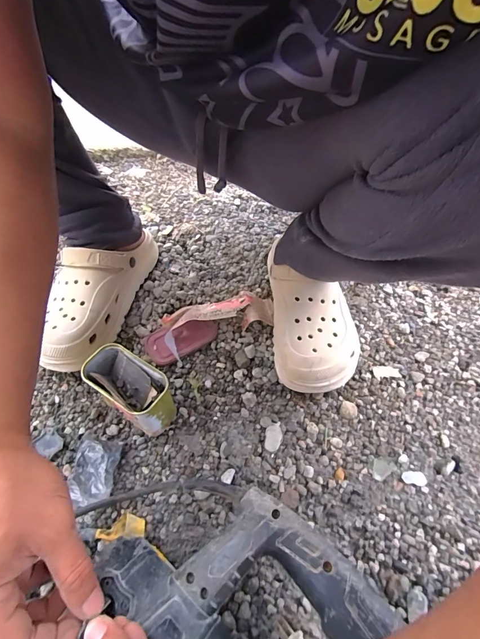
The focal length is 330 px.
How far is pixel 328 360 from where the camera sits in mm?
409

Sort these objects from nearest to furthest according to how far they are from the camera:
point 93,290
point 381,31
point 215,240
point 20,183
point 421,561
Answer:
point 381,31 < point 20,183 < point 421,561 < point 93,290 < point 215,240

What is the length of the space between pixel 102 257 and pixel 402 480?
459 mm

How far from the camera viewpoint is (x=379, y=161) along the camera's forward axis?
182 mm

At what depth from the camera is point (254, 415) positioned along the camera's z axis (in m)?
0.42

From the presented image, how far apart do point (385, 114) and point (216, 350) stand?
35.8 cm

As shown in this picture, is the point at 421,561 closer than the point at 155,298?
Yes

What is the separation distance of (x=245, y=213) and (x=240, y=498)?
529mm

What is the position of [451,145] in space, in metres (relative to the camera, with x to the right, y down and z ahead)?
(0.092, -0.076, 0.152)

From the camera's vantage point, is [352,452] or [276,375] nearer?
[352,452]

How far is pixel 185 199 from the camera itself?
0.70m

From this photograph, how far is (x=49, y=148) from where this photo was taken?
0.883ft

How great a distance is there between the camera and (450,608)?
5.73 inches

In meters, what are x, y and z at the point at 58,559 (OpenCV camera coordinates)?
(-0.119, 0.157, 0.209)

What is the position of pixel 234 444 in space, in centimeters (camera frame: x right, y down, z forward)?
(-0.7, 14.9, 39.2)

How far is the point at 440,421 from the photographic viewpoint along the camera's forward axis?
0.43m

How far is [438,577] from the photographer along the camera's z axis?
0.33 metres

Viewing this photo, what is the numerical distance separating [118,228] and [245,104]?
11.96 inches

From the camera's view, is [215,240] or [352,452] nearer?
[352,452]

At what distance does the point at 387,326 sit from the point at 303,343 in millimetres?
177

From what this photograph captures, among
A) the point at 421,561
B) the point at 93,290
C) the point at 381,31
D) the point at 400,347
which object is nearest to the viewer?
the point at 381,31

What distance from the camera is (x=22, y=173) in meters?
0.24

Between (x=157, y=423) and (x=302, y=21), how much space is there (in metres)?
0.36
